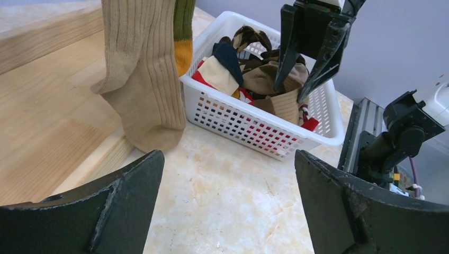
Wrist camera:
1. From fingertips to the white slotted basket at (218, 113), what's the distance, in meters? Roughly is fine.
My estimate: 0.20 m.
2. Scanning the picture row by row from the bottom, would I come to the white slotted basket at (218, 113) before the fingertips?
No.
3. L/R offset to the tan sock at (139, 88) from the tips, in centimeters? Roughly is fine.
Best guess: 9 cm left.
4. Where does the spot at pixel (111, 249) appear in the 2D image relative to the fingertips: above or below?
The spot at pixel (111, 249) appears below the fingertips in the 2D image.
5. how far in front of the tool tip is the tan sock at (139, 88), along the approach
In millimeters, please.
Approximately 88 mm.
